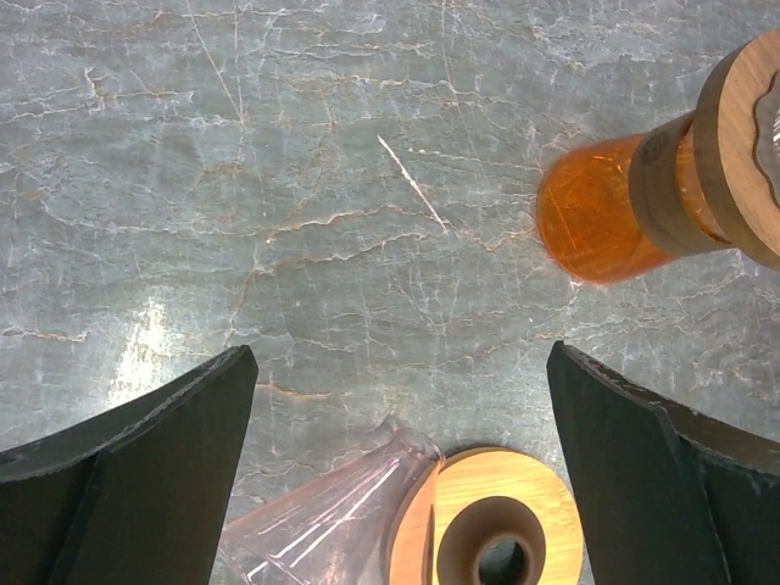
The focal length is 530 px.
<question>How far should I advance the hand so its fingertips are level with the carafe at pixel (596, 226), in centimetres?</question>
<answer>13.2</answer>
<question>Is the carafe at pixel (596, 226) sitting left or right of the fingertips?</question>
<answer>right</answer>
